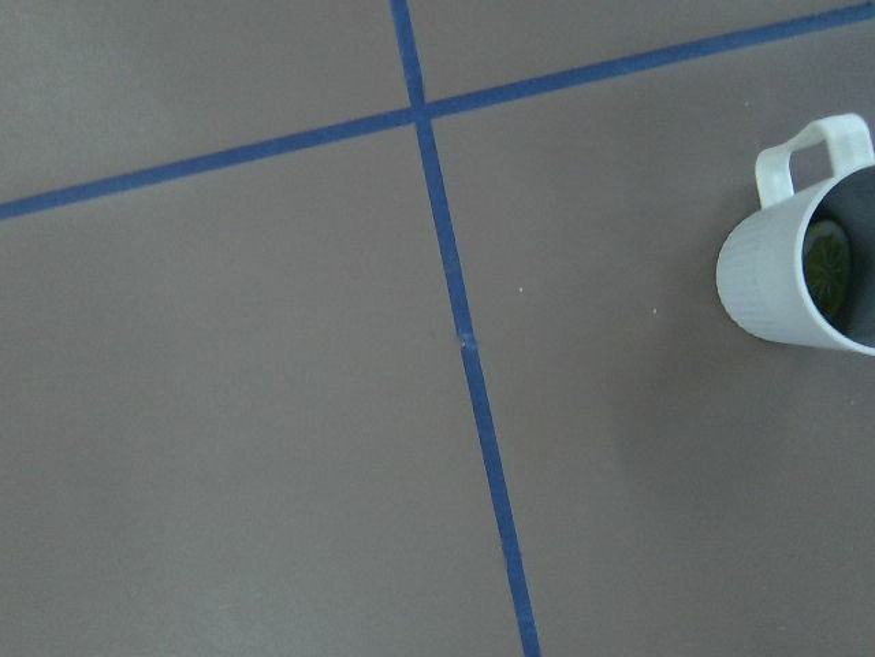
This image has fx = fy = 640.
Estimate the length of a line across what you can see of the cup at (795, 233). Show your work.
Real span ≈ 11.1 cm
Opposite edges: (795, 136), (795, 344)
Span in the image = 344 - 136 = 208 px
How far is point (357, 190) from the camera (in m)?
0.379
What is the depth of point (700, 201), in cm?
37.0
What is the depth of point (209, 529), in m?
0.384
